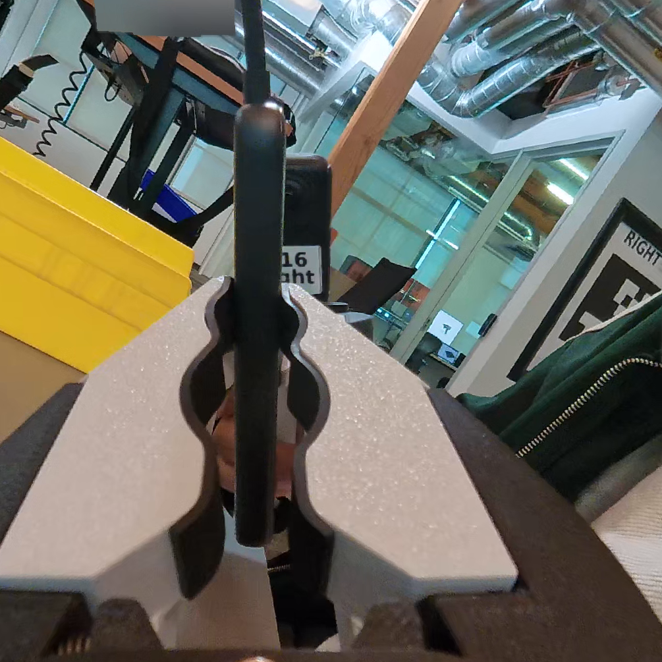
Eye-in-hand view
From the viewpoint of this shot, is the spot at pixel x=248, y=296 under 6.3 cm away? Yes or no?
no
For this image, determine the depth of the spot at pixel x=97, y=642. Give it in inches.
It's 2.2 in away.
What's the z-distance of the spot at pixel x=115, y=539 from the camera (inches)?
Roughly 2.6 in.
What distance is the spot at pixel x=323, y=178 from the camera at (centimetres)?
Looks like 28.6 cm.
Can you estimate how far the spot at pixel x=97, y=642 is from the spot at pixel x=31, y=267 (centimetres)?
Best guess: 34.5 cm.
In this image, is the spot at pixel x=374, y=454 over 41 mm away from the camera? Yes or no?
yes
